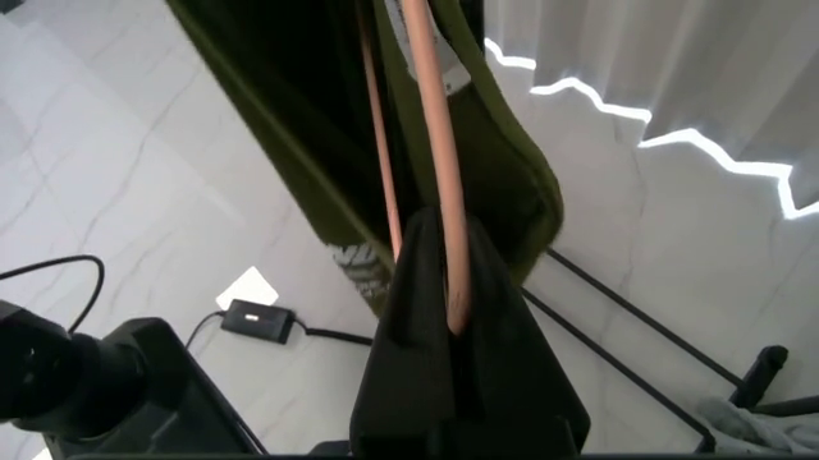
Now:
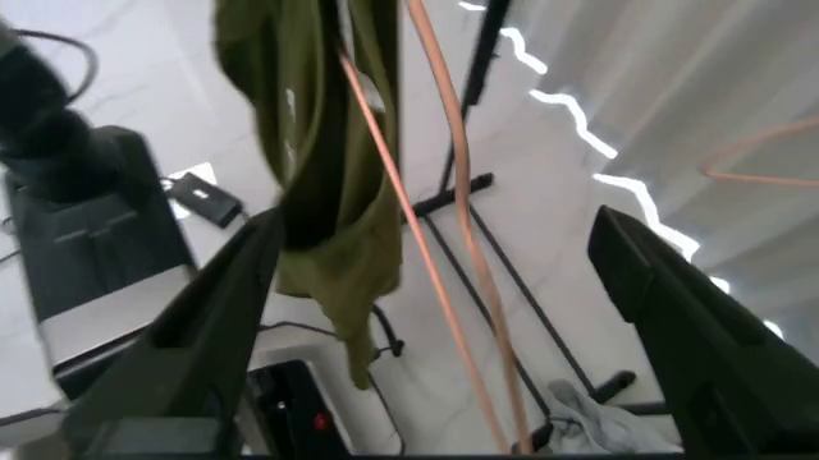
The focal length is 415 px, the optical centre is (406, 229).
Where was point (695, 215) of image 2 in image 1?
[769, 144]
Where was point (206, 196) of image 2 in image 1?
[257, 317]
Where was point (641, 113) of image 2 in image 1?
[659, 63]
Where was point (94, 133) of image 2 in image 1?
[104, 348]
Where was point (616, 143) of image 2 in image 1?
[645, 103]
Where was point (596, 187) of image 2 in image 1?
[644, 156]
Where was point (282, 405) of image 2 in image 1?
out of view
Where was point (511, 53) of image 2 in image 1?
[495, 62]
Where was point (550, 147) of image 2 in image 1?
[576, 135]
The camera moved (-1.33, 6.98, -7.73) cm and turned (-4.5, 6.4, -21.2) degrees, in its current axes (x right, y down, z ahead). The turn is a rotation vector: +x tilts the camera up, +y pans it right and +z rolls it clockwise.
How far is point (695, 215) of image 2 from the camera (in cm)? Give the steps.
Match in image 1: (769, 144)
Lens distortion: too large to triangulate
Depth ~ 121.9 cm
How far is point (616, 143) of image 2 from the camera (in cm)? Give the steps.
Match in image 1: (645, 103)
Lens distortion: small
With the camera's turn undone = (645, 103) rotated by (4.5, -6.4, 21.2) degrees = (624, 160)
Shift in y = 160 - 143 = 17 px
Pixels from centre = 160 - 229 = -69 px
Depth = (focal length * move down - pixels from centre * move ahead) / shift = (415 * 6.98 - (-69) * (-7.73)) / 17 = (2896.7 - 533.37) / 17 = 2363.33 / 17 = 139.0 cm
